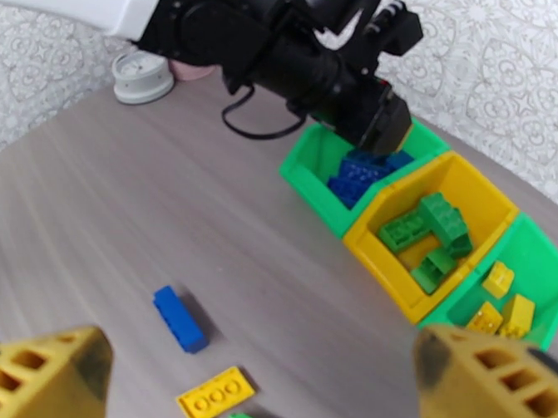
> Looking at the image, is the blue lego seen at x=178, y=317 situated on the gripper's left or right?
Left.
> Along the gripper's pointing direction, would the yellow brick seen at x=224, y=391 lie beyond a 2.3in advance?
Yes.
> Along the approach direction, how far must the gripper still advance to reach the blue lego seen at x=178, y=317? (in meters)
0.144m.
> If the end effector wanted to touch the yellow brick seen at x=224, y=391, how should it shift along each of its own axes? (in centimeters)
3.9cm to the left, 19.9cm down, 8.9cm forward.
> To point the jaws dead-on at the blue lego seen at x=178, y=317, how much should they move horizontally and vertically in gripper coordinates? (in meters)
0.081m to the left, 0.159m down.
